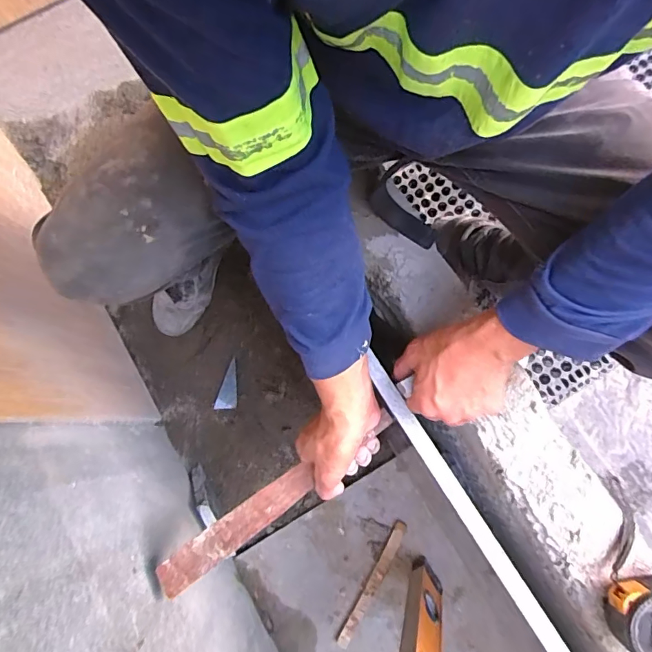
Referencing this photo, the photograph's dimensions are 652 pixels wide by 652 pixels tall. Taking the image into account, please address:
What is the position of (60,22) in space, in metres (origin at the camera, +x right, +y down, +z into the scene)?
(-0.476, -0.545, 0.793)

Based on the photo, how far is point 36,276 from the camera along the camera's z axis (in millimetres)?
637

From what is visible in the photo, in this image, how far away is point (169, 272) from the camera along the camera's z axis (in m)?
0.39

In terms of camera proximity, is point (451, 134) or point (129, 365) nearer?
point (451, 134)

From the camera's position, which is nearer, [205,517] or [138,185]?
[138,185]

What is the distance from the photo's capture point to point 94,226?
341 millimetres

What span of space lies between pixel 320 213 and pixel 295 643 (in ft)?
2.58

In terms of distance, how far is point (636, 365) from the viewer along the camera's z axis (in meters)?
0.37

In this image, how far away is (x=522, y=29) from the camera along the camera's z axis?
0.22 m

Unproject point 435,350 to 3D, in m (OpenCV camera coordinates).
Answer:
(0.105, 0.023, 0.420)

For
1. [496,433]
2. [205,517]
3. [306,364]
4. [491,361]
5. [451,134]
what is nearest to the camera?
[451,134]

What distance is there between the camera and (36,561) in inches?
15.08

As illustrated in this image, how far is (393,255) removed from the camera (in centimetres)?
55.1

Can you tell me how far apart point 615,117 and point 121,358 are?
80.2cm

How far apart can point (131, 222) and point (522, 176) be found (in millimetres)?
343

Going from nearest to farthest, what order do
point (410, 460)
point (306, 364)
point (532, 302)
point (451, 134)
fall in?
point (451, 134) < point (532, 302) < point (306, 364) < point (410, 460)

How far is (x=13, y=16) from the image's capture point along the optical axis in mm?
743

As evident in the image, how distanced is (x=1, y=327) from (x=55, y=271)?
0.22 meters

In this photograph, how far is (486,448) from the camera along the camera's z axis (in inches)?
19.62

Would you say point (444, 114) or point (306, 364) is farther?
point (306, 364)

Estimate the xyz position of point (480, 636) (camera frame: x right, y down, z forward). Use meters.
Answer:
(0.273, 0.548, 0.779)

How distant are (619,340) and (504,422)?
0.19 m

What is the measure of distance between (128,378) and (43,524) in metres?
0.40
